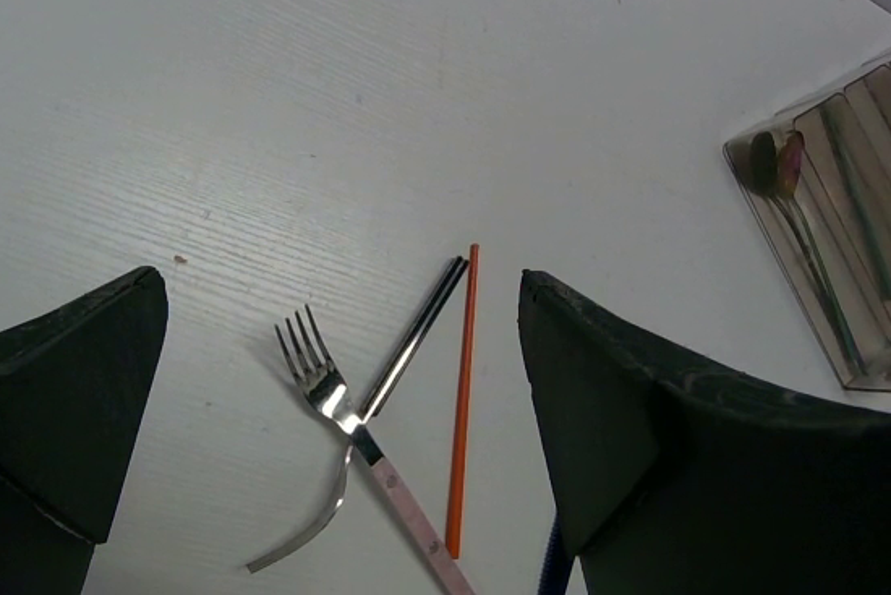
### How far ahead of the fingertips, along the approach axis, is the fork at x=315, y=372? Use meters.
About 0.075 meters.

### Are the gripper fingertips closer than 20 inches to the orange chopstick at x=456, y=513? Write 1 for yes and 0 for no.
1

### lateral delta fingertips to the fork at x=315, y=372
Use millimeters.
My estimate is 21 millimeters to the left.

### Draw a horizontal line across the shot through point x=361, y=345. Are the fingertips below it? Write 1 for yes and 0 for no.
0.

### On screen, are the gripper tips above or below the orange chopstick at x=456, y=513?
The gripper tips appear above the orange chopstick at x=456, y=513 in the image.

